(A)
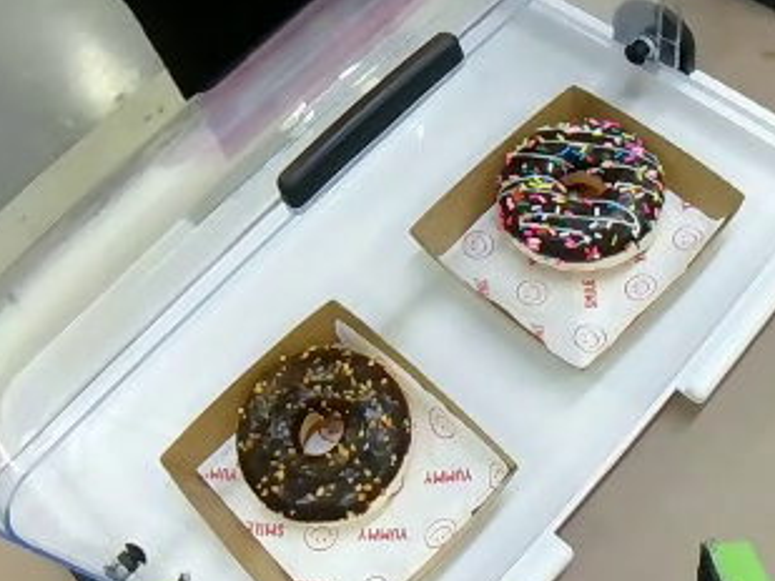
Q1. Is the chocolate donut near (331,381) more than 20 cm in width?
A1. no

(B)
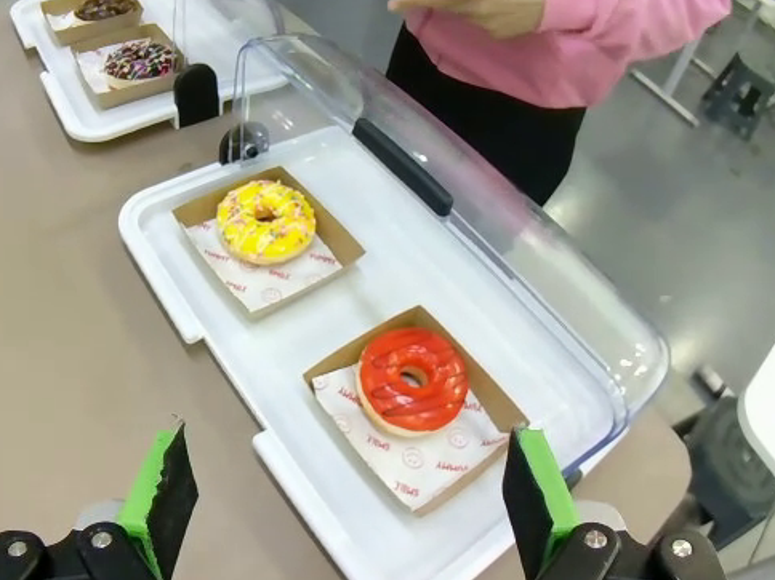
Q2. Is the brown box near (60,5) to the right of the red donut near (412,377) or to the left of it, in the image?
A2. left

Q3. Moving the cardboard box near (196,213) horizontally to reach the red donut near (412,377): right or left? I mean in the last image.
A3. right

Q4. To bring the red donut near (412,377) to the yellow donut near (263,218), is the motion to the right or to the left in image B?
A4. left

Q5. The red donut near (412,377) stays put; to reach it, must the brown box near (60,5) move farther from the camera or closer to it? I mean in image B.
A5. closer

